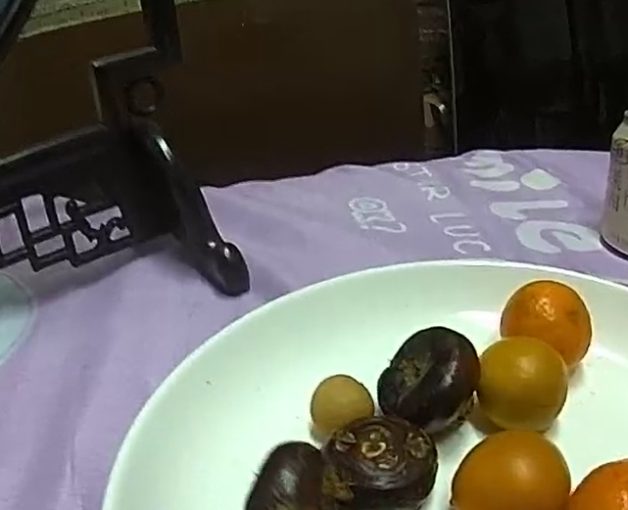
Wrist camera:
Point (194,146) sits 1.02 m from the camera.
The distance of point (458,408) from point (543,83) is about 0.90 m.
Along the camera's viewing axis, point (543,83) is 0.96 m out.
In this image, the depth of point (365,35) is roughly 0.98 m.
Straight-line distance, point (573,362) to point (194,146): 0.88 m.
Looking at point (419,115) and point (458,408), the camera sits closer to point (458,408).
